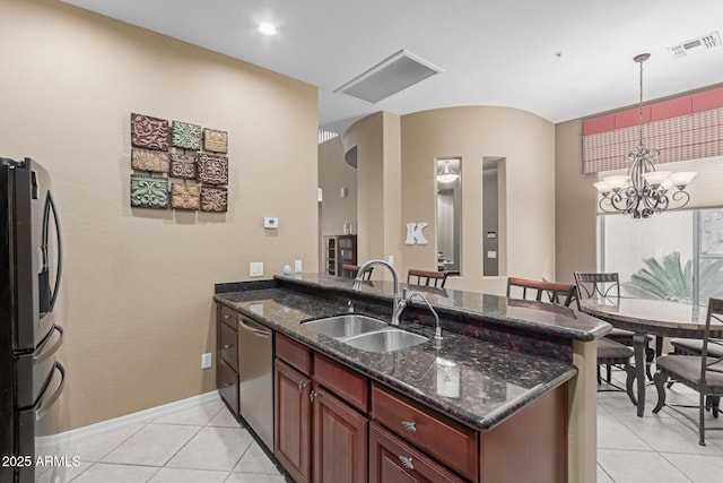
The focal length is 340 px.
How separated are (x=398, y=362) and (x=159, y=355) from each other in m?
2.28

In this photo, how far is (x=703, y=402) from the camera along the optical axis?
2338 mm

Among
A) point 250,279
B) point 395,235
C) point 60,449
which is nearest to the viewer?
point 60,449

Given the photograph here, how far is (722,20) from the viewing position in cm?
265

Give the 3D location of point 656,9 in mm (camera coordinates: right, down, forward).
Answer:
(2212, -1734, 2523)

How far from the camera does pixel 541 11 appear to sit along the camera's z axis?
8.35 feet

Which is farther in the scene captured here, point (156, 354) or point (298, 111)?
point (298, 111)

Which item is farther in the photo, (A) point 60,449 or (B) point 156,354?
(B) point 156,354

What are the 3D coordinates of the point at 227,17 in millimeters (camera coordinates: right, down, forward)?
(-1015, -1696, 2555)

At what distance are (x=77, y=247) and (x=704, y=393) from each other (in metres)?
4.44

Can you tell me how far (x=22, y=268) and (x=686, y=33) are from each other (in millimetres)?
4804

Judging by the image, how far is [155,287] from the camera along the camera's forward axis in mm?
2701

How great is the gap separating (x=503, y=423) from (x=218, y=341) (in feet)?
8.43

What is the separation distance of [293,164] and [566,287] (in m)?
2.65

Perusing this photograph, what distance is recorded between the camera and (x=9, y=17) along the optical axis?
7.16 feet

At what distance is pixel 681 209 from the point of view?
3934mm

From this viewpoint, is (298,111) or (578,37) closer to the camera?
(578,37)

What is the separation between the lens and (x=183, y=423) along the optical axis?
2.60 m

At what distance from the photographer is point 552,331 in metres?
1.39

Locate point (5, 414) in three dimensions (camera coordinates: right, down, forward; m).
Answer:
(-1.54, 0.75, 1.46)

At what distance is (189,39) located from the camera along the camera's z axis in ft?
9.25

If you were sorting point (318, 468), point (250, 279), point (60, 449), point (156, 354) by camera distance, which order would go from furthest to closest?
point (250, 279) → point (156, 354) → point (60, 449) → point (318, 468)

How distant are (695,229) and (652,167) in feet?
3.55
